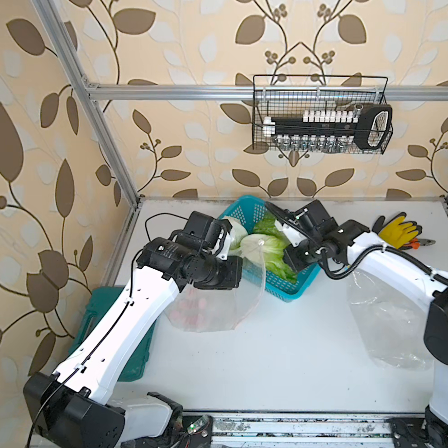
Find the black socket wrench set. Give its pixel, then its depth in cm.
(366, 127), 85.5 cm
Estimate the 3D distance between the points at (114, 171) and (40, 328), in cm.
56.4
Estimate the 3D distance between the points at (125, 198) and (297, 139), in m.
0.72
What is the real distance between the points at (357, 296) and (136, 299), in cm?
67.0
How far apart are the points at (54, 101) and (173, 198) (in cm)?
48.7
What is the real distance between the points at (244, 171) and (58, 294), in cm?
67.0
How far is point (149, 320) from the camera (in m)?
0.47
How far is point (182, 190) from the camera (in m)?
1.25
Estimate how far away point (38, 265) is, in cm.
78.8
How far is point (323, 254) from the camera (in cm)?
64.2
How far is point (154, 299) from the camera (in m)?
0.47
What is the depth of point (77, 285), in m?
0.93
